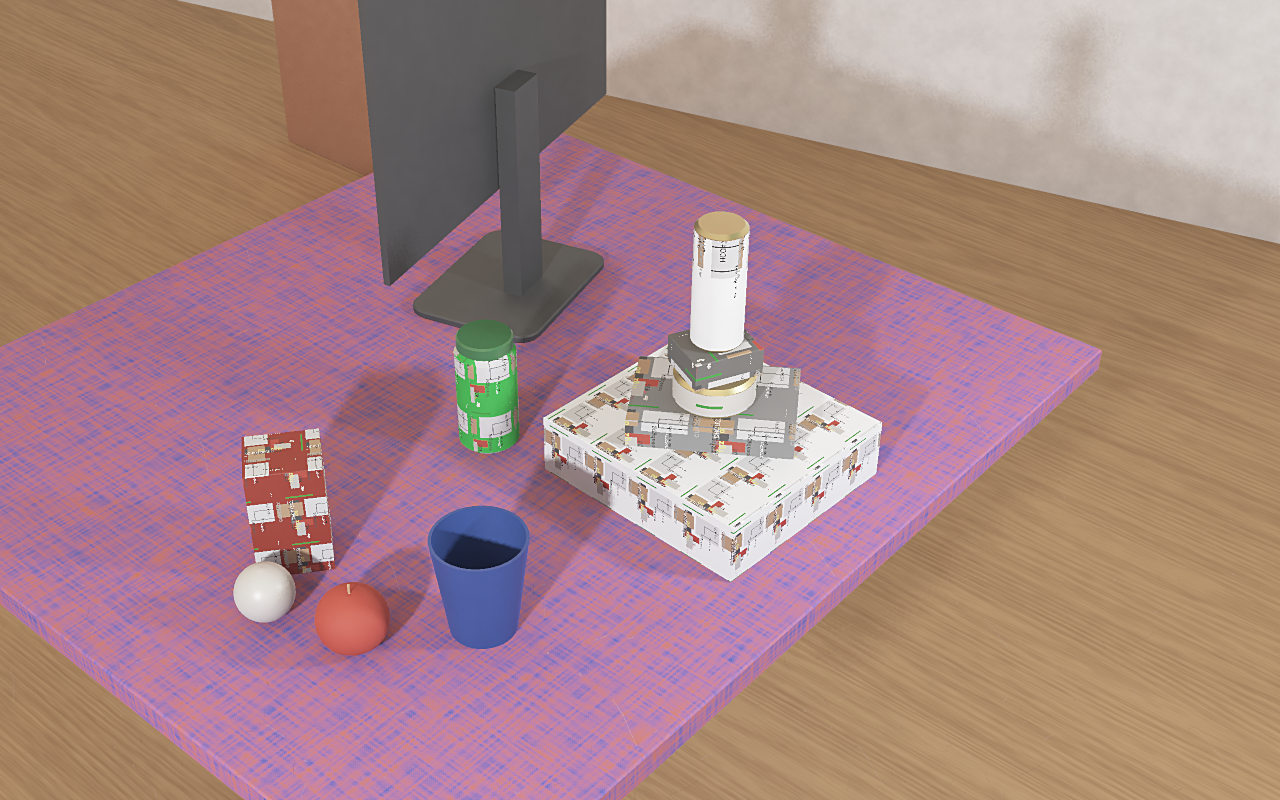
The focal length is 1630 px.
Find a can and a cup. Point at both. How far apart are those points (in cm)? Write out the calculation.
Can: pixel (719, 281), depth ≈ 156.1 cm
Cup: pixel (480, 592), depth ≈ 145.4 cm
Difference across the image ≈ 35.8 cm
Depth difference = 156.1 - 145.4 = 10.7 cm
Distance = √(difference across the image² + depth difference²) = √(35.8² + 10.7²) = 37.4 cm
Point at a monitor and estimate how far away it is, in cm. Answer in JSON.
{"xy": [476, 139], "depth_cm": 183.6}
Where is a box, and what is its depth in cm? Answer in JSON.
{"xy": [707, 487], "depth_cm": 159.8}
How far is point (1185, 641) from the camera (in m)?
2.624
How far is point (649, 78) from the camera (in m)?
4.178
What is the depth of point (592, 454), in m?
1.657
